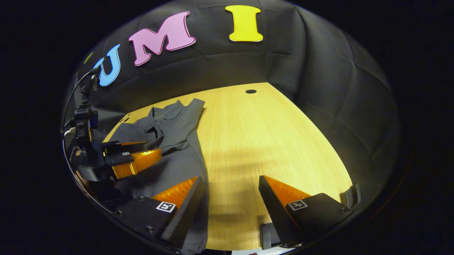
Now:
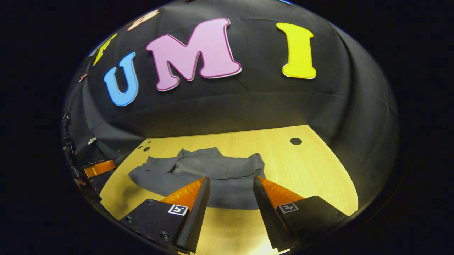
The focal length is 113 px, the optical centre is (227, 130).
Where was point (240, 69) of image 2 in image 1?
[194, 41]
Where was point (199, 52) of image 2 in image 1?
[165, 35]
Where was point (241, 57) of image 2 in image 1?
[196, 33]
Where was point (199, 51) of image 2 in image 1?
[165, 35]
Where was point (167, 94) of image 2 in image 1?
[142, 67]
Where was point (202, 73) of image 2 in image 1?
[167, 47]
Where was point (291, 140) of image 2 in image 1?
[246, 91]
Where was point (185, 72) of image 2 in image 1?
[155, 49]
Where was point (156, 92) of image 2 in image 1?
[133, 67]
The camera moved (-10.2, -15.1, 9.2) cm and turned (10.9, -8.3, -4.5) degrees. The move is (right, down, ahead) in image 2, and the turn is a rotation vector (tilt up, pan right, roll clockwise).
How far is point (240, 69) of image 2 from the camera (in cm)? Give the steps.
Same point in image 1: (194, 41)
Lens distortion: too large to triangulate
Depth ≈ 34.7 cm
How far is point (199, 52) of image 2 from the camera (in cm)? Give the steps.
Same point in image 1: (165, 35)
Lens distortion: too large to triangulate
Depth ≈ 30.2 cm
